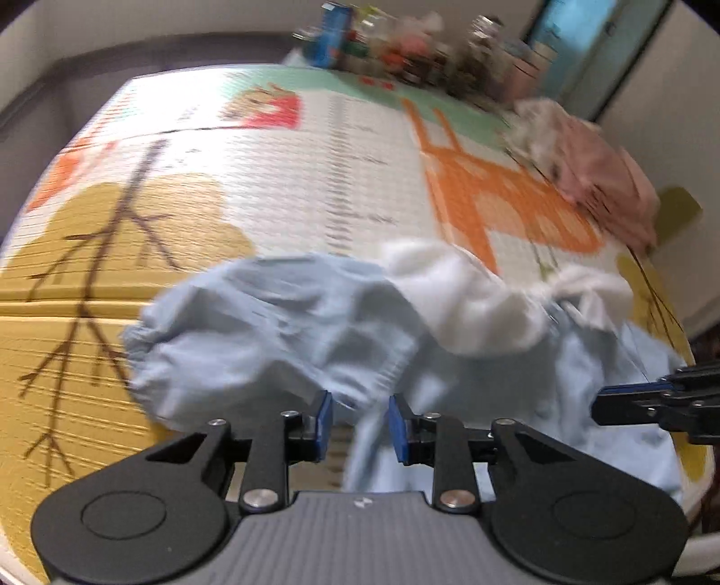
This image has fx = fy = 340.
Determine the additional camera distance of point (571, 201) over point (163, 187). Tell me briefly.
Answer: Roughly 19.8 centimetres farther from the camera.
Which object has the greater depth, point (389, 61) or point (471, 572)? Tell me briefly.
Answer: Farther: point (389, 61)
Compare the depth of point (236, 41) and point (360, 117); which is closer to the camera? Tell me briefly.
Answer: Point (360, 117), I think.
Range to point (216, 78)? Tell me briefly.
Answer: The depth is 47.9 centimetres.
